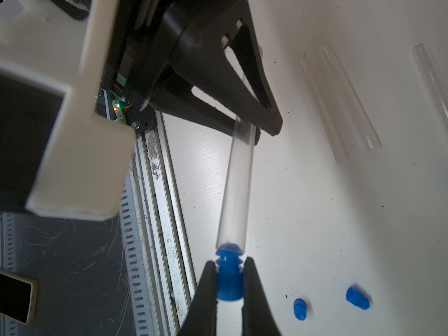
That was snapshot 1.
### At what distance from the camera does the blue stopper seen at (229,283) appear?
8.4 cm

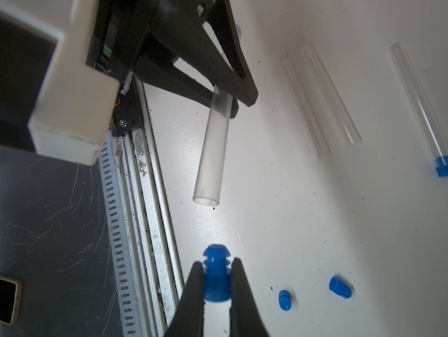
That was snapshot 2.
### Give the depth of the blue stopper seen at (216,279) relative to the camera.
8.7 cm

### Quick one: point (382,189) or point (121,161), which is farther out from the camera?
Point (121,161)

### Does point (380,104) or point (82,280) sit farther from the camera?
Point (82,280)

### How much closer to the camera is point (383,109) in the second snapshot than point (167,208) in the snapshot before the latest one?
7.2 cm

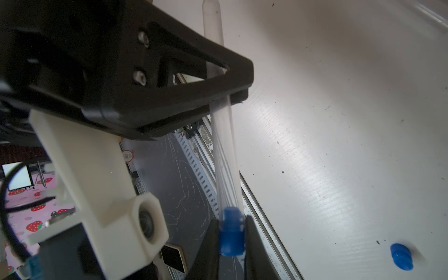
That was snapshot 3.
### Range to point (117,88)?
6.8 cm

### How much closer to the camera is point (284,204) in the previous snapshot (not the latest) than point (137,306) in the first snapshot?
5.7 cm

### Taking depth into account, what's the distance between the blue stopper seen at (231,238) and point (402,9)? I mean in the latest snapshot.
23.1 cm

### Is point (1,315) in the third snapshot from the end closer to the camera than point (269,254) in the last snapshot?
No

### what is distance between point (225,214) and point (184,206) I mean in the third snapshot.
42.0 cm

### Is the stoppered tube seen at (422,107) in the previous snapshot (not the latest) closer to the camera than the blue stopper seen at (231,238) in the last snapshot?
No

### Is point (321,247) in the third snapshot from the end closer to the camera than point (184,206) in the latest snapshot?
Yes

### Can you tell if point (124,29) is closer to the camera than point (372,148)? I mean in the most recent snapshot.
Yes

